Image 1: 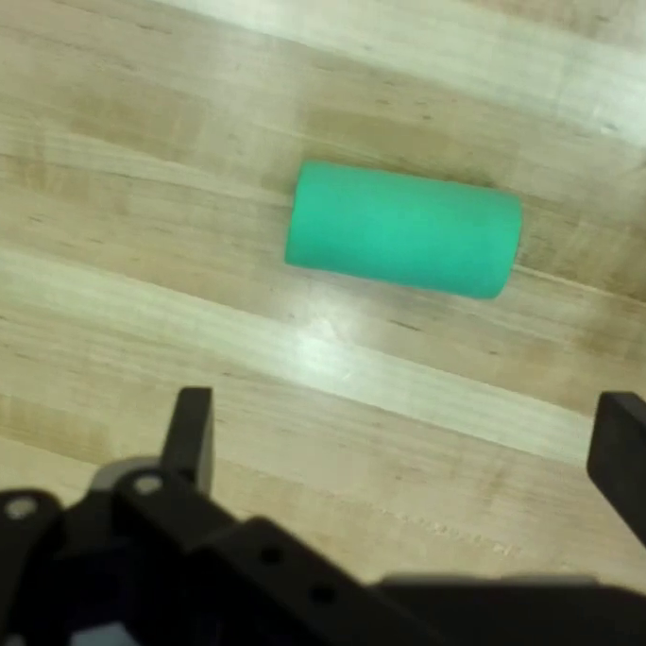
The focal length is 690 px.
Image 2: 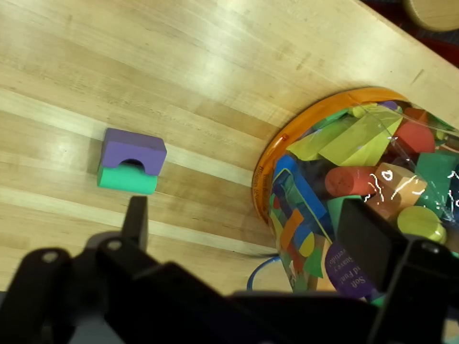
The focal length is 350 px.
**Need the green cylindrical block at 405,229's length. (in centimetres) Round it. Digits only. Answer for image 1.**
7

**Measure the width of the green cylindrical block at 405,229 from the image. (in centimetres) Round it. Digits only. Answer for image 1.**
4

